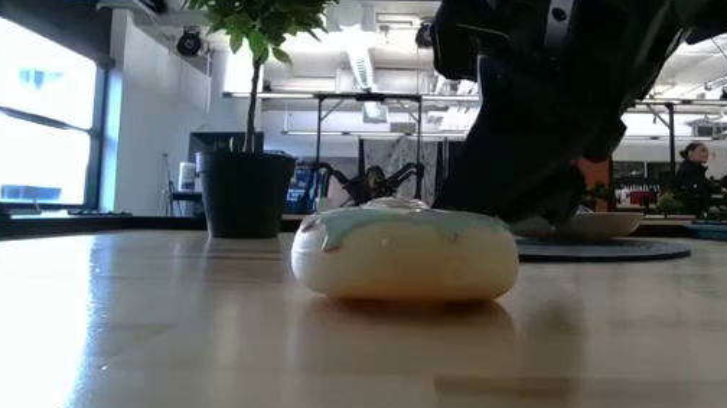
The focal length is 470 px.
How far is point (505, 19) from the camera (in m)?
0.237
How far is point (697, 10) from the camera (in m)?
0.238
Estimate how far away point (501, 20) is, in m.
0.237
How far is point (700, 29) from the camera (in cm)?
27.6
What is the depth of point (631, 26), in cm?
14.8
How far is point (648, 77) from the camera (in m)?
0.230
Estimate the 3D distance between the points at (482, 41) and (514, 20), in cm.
2.0
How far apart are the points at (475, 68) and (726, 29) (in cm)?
14.2
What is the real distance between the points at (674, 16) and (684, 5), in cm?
1.0
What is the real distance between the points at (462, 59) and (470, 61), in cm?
0.5
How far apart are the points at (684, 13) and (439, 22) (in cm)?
12.0
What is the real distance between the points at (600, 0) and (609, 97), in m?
0.072
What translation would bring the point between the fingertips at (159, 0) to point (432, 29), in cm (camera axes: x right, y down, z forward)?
17.2, 3.3, -5.0
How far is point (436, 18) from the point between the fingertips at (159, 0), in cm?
18.4
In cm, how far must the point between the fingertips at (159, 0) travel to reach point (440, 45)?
18.6
